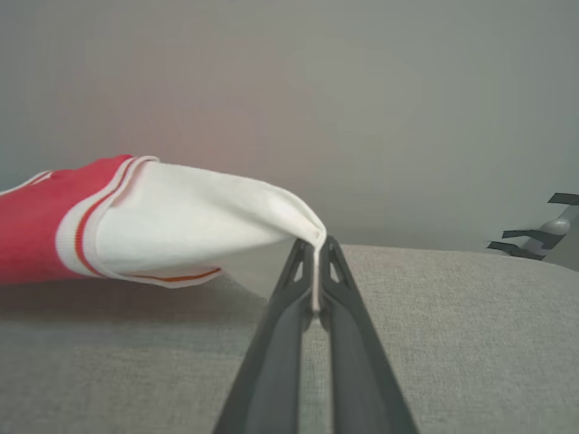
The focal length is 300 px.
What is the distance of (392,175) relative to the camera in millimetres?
411

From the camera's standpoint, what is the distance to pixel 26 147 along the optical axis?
0.428 m

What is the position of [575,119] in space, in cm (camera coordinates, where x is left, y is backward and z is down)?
(-34.3, -32.5, -11.8)

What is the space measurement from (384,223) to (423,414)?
34.2 cm

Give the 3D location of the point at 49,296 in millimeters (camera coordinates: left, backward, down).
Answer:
(174, -219, 58)

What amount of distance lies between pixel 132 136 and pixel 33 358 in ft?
0.964

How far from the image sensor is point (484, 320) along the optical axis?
21.4 cm

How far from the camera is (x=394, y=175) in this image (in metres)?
0.411

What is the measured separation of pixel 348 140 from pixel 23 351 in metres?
0.358

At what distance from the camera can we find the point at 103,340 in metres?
0.195

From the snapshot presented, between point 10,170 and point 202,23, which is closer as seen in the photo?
point 202,23

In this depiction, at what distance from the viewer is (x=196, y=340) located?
196 mm

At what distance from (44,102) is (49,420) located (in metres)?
0.374

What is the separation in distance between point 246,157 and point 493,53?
0.306 m

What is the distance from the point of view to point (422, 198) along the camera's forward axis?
438mm

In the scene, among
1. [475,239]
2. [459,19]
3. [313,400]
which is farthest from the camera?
[475,239]

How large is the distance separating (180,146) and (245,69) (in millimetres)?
146

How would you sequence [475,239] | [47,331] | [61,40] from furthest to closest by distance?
[475,239] → [61,40] → [47,331]

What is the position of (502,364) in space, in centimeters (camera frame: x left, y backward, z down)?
(-14.4, -18.9, 10.0)

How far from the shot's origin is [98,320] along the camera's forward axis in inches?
8.07

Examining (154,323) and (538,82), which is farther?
(538,82)

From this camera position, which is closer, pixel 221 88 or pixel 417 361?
pixel 417 361

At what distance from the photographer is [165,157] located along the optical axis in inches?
16.56
